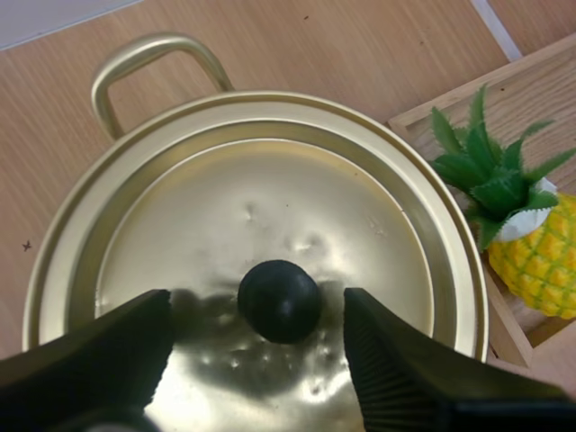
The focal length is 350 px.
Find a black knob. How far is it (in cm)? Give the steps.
Position in the image: (279, 296)
Opposite edges: (253, 328), (307, 274)
Apparent size = sqrt((307 - 253)**2 + (328 - 274)**2) = 76 px
Real size ~ 2.6 cm
Distance from the camera = focal length * real size / apparent size = 350 * 2.6 / 76 = 12.0 cm
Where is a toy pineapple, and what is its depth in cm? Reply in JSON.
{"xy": [526, 220], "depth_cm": 16.7}
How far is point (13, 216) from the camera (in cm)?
19.7
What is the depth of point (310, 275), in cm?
13.5
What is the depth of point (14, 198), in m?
0.198
